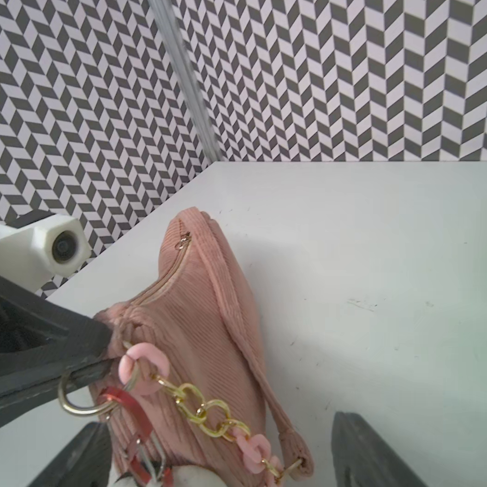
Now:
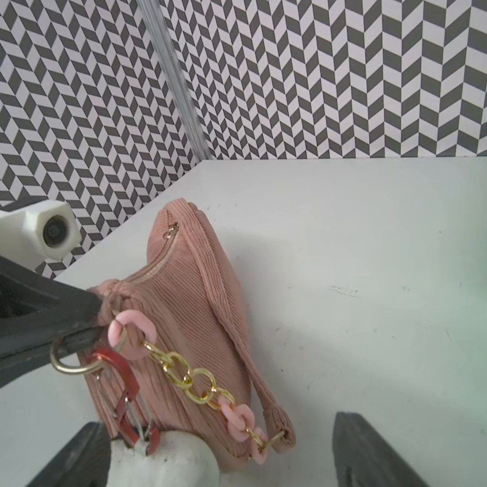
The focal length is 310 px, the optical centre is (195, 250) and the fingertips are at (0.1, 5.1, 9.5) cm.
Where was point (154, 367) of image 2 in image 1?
[167, 400]
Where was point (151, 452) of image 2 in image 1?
out of view
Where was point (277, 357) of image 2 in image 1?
[293, 374]
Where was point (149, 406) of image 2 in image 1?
[160, 441]
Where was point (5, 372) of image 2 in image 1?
[11, 408]
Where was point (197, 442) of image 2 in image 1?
[212, 478]
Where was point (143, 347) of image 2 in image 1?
[155, 382]
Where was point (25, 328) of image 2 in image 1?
[32, 364]
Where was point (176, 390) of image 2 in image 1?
[190, 423]
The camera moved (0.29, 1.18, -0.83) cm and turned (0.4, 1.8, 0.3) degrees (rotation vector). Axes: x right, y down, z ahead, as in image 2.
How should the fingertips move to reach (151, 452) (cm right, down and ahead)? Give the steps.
Same point in image 1: out of view, so can't triangulate
Estimated depth: about 14.9 cm
Right of the camera: about -2.2 cm
Down from the camera: about 9.1 cm
Offset = (right, down, depth) - fingertips = (-2.2, 9.1, 14.9) - (0.1, 5.1, 9.5) = (-2.3, 4.0, 5.4) cm
Would the fingertips close on that exact spot? no
